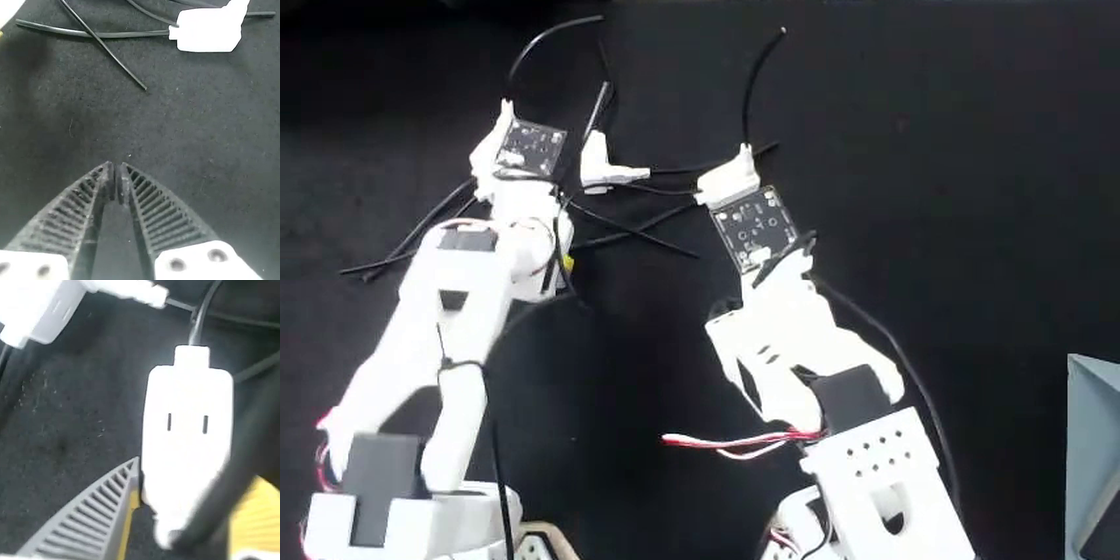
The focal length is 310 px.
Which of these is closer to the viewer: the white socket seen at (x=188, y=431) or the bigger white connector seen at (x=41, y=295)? The white socket.
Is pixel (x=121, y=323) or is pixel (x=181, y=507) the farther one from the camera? Looks like pixel (x=121, y=323).
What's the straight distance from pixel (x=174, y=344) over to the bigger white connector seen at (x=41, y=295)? Estimated: 0.061 meters.
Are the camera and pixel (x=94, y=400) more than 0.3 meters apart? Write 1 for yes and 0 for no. 0
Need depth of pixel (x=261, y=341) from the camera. It's about 0.142 meters away.
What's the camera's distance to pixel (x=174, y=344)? I'd say 0.148 meters.
